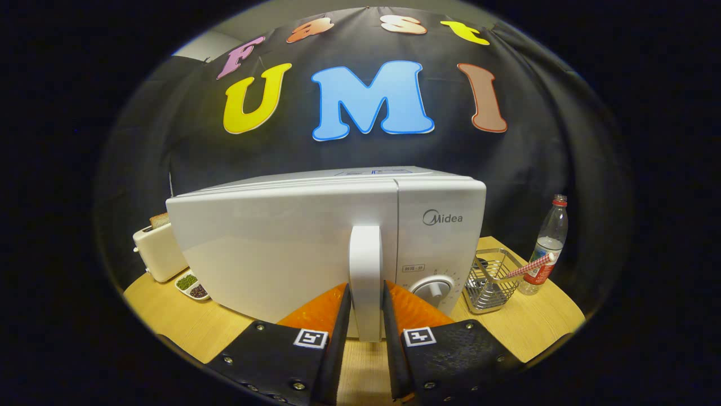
(1) Depth comparison between the spot at pixel (208, 200) and the spot at pixel (305, 104): which is farther?
Solution: The spot at pixel (305, 104).
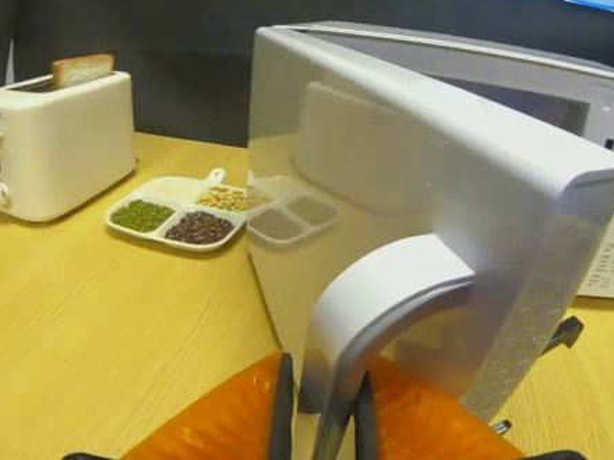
(2) Depth comparison between the white divided plate located at (186, 212) and the spot at pixel (20, 11): which is farther?
Solution: The spot at pixel (20, 11).
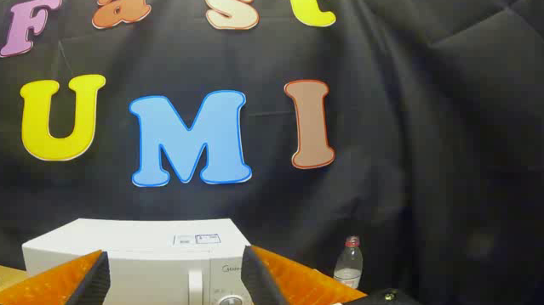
(3) Depth comparison between the spot at pixel (244, 139) and the round knob located at (230, 304): which is farther?
Solution: The spot at pixel (244, 139).
